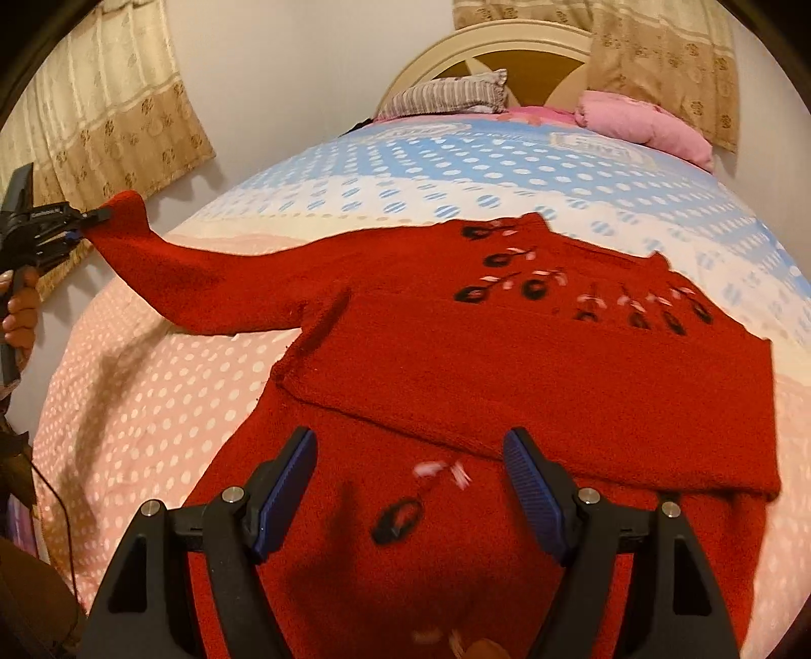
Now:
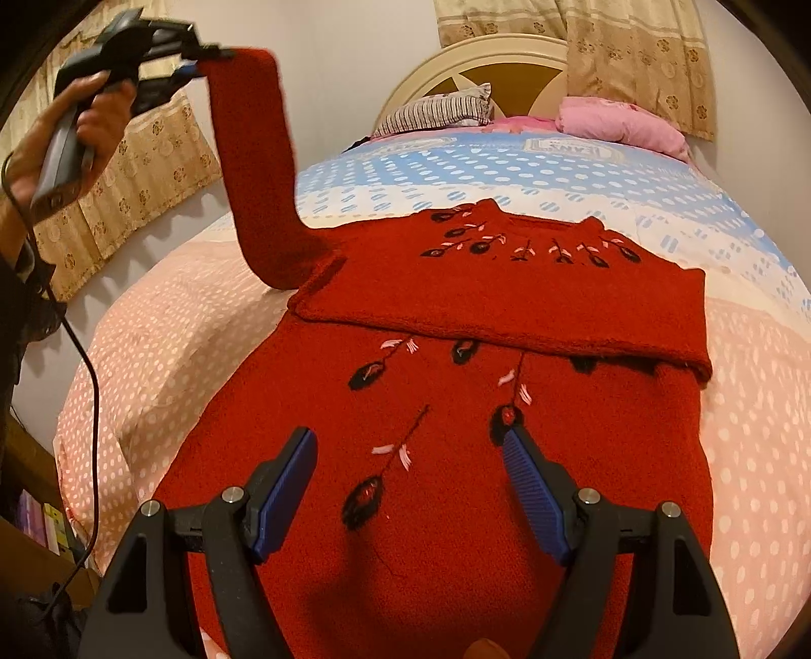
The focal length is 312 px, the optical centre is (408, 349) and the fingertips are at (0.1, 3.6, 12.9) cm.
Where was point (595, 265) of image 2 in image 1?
[672, 329]
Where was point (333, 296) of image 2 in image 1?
[335, 361]
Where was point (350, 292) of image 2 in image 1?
[358, 355]
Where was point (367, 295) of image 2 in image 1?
[383, 362]
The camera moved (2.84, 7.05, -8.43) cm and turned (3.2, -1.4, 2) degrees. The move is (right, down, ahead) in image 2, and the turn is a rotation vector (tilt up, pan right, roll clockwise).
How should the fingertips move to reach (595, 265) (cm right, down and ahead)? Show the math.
Match in image 1: (672, 329)
Lens distortion: too large to triangulate
Estimated depth ≈ 26.2 cm
Right of the camera ≈ 18.6 cm
Down from the camera ≈ -8.3 cm
From the fingertips = (right, down, depth) − fingertips = (18.6, -8.3, 26.2) − (0.1, 3.6, 12.9) = (18.5, -11.9, 13.3) cm
Is that point where the fingertips would close? no
